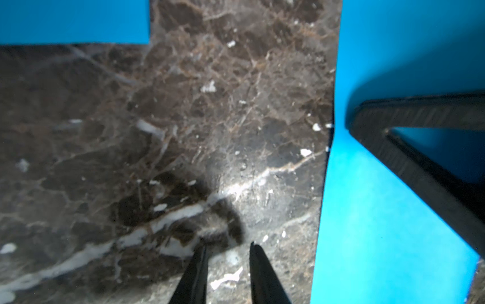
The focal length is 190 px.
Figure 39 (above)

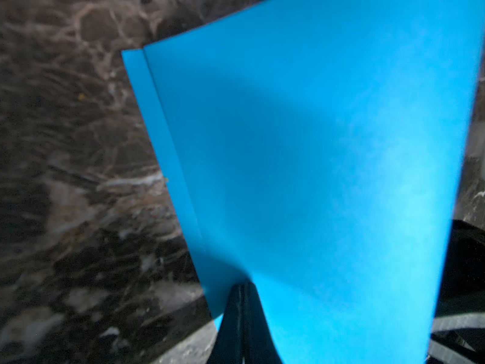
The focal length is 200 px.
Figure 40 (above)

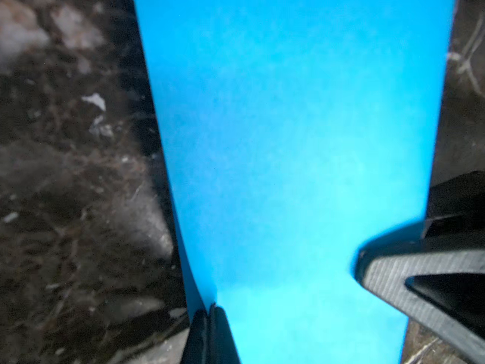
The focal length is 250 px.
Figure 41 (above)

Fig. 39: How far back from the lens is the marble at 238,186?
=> About 96 mm
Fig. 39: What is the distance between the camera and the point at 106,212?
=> About 75 mm
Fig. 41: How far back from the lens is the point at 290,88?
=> About 79 mm
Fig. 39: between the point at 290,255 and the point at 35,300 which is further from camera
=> The point at 290,255
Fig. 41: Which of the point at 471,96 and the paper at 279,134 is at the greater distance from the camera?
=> The point at 471,96
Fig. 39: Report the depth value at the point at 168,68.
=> About 71 mm
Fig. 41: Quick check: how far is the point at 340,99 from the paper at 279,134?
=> About 23 mm
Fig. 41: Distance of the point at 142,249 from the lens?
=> About 79 mm
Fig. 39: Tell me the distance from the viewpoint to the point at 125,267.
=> About 84 mm
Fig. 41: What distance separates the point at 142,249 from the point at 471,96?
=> About 216 mm
